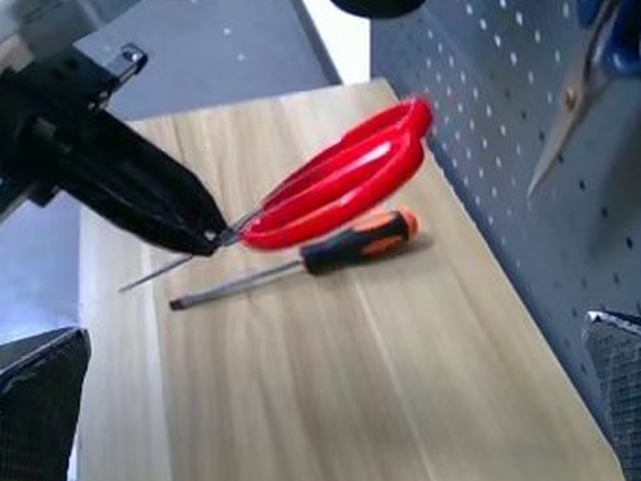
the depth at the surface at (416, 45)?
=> Around 0.623 metres.
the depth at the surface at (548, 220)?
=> Around 0.442 metres.
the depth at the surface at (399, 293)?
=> Around 0.493 metres.
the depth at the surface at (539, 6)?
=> Around 0.387 metres.
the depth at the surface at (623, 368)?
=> Around 0.096 metres.
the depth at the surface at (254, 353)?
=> Around 0.463 metres.
